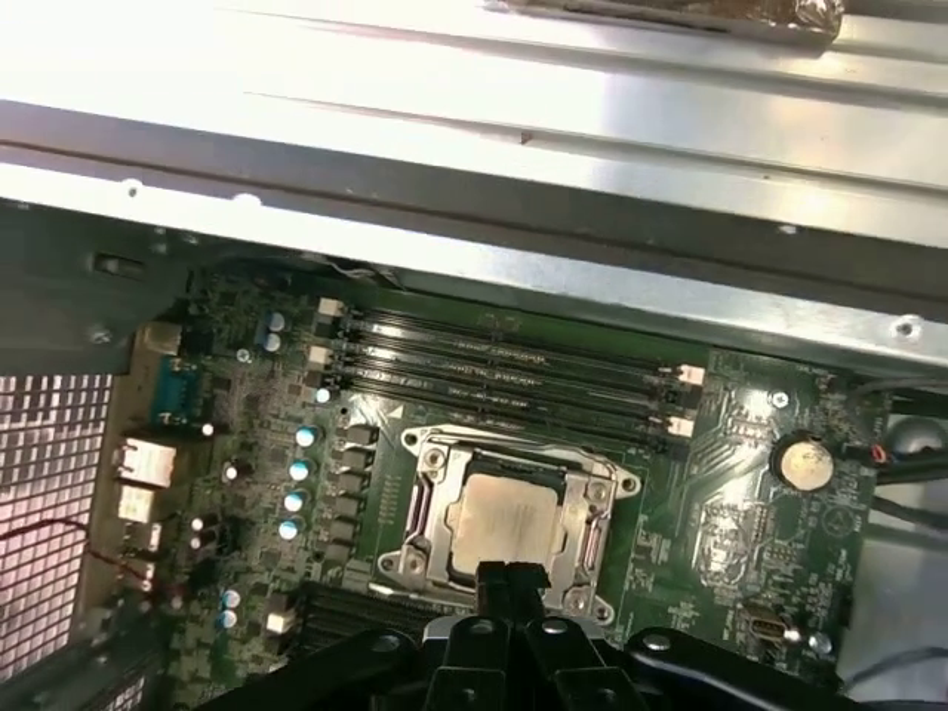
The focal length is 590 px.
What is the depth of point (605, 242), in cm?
10.1
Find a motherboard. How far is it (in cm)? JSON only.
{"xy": [393, 437], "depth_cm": 26.0}
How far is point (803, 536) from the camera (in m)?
0.241
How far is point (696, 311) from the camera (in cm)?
10.0
